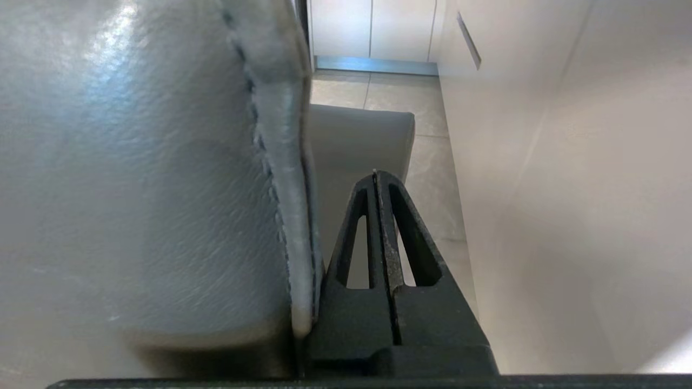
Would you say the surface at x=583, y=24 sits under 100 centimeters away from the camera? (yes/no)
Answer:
Yes.
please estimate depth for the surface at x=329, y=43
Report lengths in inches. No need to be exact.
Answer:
About 80 inches.
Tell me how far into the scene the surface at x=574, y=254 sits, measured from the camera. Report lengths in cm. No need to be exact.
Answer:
The surface at x=574, y=254 sits about 45 centimeters away.
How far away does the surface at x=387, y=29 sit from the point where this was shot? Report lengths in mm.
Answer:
Maybe 1934 millimeters.
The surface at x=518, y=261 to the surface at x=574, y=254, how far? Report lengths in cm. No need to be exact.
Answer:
Roughly 20 centimeters in a straight line.
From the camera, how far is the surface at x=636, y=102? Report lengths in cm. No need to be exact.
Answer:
It's roughly 36 centimeters from the lens.
